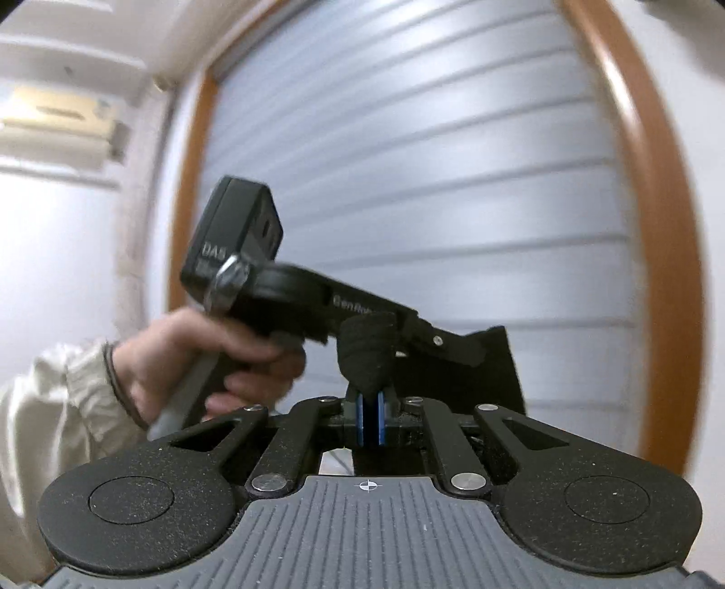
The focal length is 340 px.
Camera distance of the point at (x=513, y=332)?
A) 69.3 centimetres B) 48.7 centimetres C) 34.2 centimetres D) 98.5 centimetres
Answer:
B)
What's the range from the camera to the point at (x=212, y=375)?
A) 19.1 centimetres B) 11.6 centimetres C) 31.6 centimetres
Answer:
A)
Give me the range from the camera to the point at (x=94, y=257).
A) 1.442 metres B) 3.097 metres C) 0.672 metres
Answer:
A)
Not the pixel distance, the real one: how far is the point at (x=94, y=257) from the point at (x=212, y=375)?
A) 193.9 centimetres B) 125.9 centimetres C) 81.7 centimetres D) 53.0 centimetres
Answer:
A)
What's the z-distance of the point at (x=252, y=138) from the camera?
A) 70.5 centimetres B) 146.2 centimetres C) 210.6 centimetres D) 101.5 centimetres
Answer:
D)
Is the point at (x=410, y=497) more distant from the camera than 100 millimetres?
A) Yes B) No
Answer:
B)
